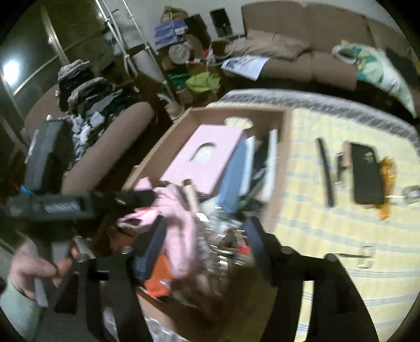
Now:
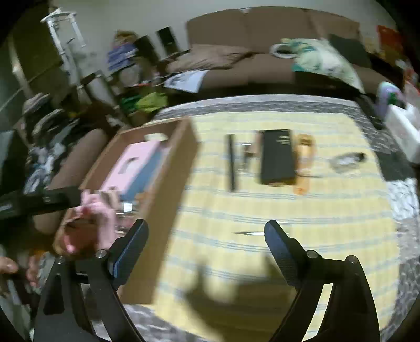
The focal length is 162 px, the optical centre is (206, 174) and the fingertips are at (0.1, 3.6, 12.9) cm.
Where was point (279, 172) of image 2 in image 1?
[372, 195]
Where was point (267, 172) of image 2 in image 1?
[360, 192]
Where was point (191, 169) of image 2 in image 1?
[286, 172]
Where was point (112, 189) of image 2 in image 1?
[187, 182]
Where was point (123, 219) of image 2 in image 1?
[210, 229]
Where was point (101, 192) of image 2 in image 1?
[175, 187]
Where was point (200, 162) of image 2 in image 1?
[292, 165]
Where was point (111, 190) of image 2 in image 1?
[187, 184]
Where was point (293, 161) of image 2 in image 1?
[383, 185]
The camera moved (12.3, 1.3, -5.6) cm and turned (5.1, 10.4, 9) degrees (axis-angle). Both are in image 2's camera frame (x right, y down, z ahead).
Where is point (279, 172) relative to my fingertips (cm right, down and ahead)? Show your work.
Same point in image 1: (372, 195)
Lens distortion: too large to triangulate
Depth: about 26.8 cm
Right of the camera: about 13.1 cm
Down from the camera: about -0.3 cm
Offset = (right, down, depth) - fingertips = (13.1, -0.3, 26.8) - (0.1, 3.6, 12.9) = (13.0, -3.9, 13.9) cm
Would closing now pinch that exact spot? no
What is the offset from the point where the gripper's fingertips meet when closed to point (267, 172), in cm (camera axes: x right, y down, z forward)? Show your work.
Same point in image 1: (360, 192)
Lens distortion: too large to triangulate
Depth: about 28.1 cm
Right of the camera: about 11.2 cm
Down from the camera: about -0.3 cm
Offset = (right, down, depth) - fingertips = (11.2, -0.3, 28.1) - (0.1, 3.6, 12.9) = (11.1, -3.9, 15.2) cm
Would closing now pinch that exact spot? no
